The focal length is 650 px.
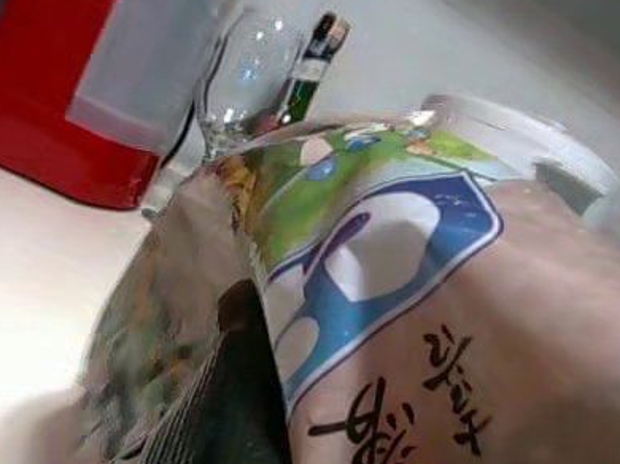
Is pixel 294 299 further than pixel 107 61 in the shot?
No

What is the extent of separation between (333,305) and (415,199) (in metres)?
0.01

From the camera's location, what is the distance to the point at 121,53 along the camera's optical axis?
456 mm

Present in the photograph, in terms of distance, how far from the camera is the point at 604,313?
0.07 m

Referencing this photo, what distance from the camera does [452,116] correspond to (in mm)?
546

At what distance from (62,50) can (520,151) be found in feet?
1.17

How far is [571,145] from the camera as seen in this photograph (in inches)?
20.55

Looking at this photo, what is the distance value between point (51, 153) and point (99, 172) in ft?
0.12

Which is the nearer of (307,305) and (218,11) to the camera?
(307,305)

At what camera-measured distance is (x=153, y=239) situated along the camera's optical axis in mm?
148

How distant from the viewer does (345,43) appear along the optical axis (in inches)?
28.45

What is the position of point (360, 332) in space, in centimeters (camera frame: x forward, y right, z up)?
(6.4, 0.5, -1.0)

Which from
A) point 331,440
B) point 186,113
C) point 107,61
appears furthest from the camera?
point 186,113

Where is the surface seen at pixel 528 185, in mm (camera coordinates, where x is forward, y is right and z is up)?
(75, 26, 5)

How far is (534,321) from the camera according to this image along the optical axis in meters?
0.07

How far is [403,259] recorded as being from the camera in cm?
6.6

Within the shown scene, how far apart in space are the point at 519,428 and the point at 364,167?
0.04m

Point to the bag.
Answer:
(453, 355)
